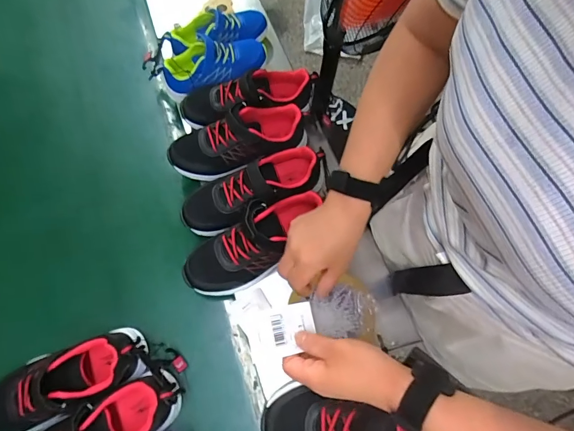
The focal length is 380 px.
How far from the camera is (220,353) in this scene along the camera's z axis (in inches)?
23.81

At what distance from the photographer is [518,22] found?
20.5 centimetres

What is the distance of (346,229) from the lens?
1.377ft

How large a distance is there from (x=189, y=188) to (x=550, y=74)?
55.7 centimetres

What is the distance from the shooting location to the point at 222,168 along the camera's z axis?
2.059ft

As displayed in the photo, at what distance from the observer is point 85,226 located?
0.704m

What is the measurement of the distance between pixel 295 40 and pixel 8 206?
128.9 cm

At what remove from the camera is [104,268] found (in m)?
0.702

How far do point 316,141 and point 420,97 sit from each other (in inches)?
12.88

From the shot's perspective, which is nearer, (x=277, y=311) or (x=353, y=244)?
(x=353, y=244)

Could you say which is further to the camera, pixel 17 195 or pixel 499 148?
pixel 17 195

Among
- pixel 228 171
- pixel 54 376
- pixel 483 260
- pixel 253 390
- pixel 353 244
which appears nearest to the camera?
pixel 483 260

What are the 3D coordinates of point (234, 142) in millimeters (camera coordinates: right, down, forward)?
(-87, -120, 602)

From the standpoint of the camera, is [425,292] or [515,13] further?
[425,292]

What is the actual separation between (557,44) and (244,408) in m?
0.567

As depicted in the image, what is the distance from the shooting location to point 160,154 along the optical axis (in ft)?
2.424

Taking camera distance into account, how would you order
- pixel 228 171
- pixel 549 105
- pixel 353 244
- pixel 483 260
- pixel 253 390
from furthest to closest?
1. pixel 228 171
2. pixel 253 390
3. pixel 353 244
4. pixel 483 260
5. pixel 549 105

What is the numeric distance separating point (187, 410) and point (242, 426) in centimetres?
8.4

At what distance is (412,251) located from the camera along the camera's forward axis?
46.7 cm

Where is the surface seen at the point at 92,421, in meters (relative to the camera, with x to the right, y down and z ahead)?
(-0.251, 0.263, 0.482)

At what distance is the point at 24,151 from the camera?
0.686 m

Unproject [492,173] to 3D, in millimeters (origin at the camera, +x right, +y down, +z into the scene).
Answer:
(115, -24, 223)

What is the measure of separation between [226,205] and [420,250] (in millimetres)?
280
